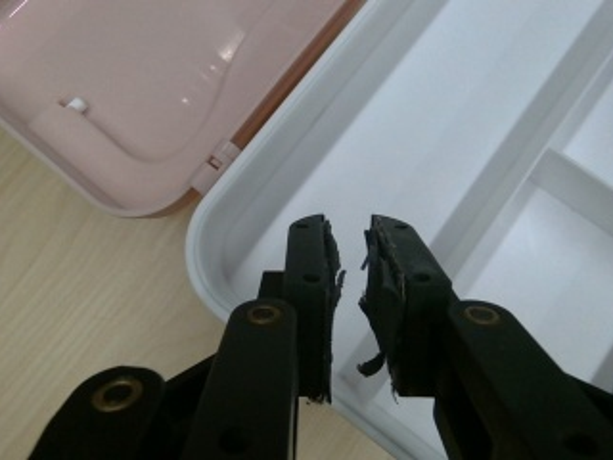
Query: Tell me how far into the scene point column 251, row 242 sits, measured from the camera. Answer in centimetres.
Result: 15.7 cm.
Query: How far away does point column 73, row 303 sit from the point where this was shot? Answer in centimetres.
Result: 26.1 cm.
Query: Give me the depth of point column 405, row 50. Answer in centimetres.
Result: 16.8 cm.
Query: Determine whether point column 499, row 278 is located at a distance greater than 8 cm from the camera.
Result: Yes.
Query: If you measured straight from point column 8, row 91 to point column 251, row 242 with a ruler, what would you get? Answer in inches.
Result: 9.8 in.
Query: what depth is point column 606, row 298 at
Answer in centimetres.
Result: 15.0 cm.
